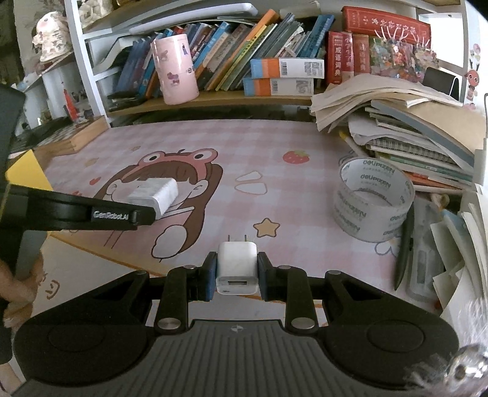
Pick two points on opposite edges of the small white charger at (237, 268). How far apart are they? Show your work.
Physical size ≈ 3.3 cm
Edge pixels: (237, 241), (237, 295)
Size in the image = 295 − 241 = 54 px
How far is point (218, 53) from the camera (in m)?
0.458
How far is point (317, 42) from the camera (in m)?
0.368
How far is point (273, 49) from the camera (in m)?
0.412
